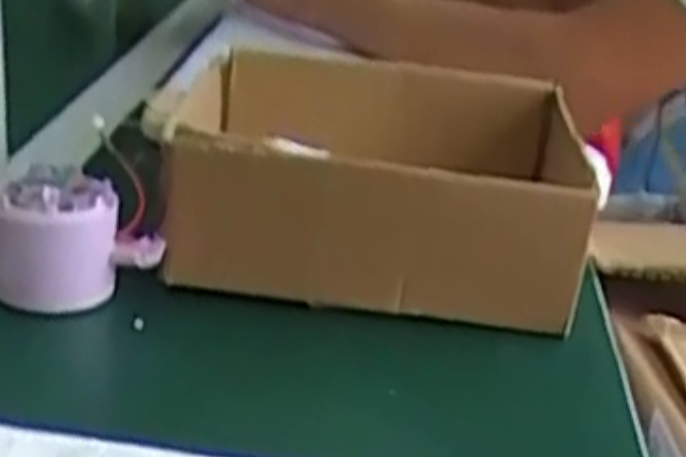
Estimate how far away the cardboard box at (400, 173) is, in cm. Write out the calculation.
Edges: (146, 127), (596, 182)
Physical size ≈ 24.4 cm
Size in pixels = √((596 − 146)² + (182 − 127)²) = 453 px
Focal length ≈ 1200 px
Depth = focal length × physical size / size in pixels = 1200 × 24.4 / 453 = 64.6 cm
